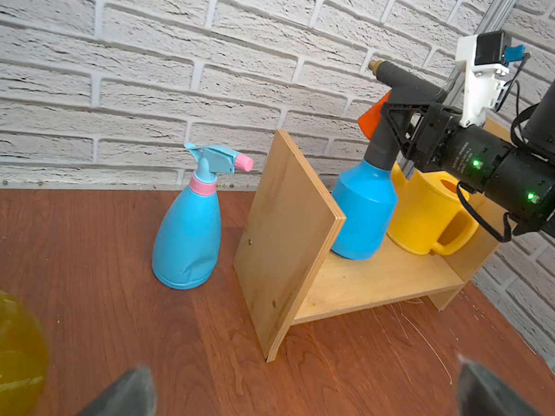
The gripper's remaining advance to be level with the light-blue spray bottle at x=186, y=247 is 269 mm.
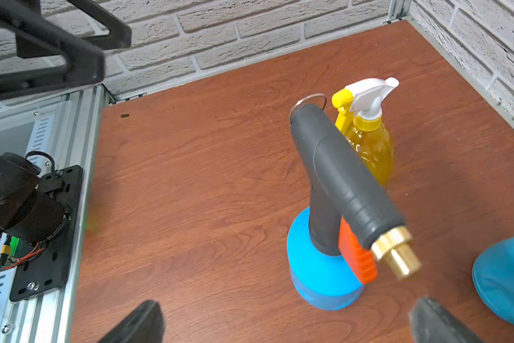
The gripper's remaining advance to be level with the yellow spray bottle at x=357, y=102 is 198 mm.
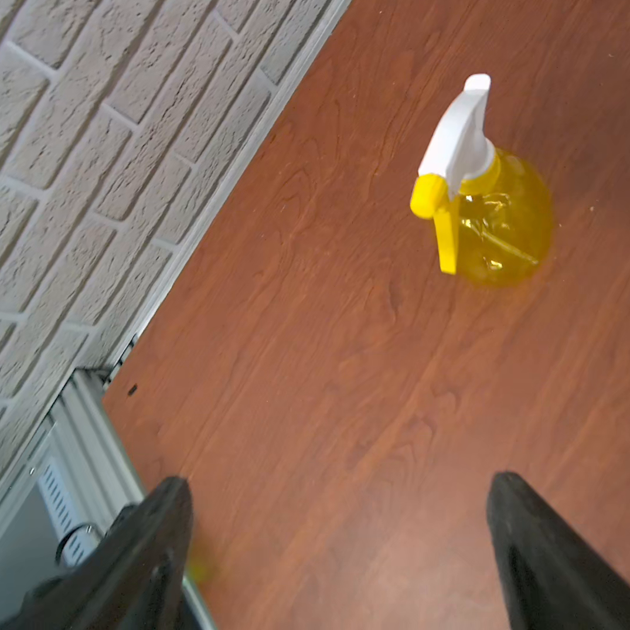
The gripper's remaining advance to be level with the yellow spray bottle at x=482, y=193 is 179 mm.
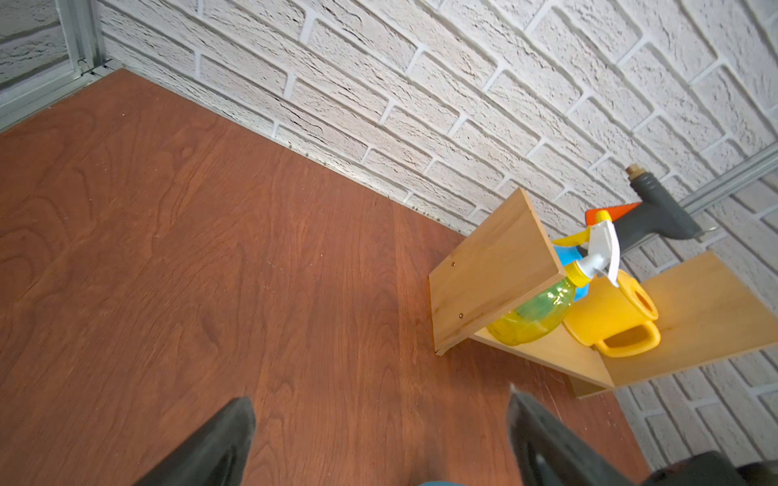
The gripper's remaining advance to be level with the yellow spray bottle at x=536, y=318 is 223 mm.
